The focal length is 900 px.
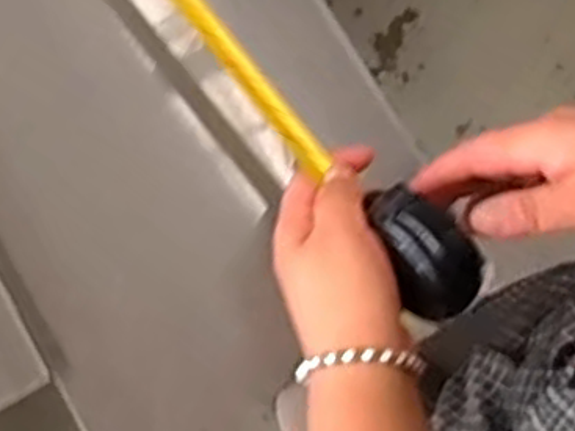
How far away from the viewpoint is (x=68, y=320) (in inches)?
21.48

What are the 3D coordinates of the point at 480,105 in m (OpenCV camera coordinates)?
(0.295, -0.175, 1.470)

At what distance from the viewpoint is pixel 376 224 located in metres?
0.464

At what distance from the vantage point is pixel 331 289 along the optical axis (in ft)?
1.471

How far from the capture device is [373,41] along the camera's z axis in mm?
1467

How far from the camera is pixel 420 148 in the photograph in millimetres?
1443

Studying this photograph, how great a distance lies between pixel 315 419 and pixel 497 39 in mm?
1163

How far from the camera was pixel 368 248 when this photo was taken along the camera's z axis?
18.07 inches

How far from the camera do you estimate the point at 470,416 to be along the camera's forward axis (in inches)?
21.95

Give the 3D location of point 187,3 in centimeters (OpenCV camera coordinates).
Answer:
(-5.8, -12.2, 51.1)

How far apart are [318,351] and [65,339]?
0.179 m

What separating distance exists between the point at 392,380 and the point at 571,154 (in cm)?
14.0

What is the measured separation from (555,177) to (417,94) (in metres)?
1.014

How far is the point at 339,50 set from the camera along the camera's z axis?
599mm

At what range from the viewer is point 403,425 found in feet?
1.419

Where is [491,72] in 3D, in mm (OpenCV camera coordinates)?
(313, -227, 1475)
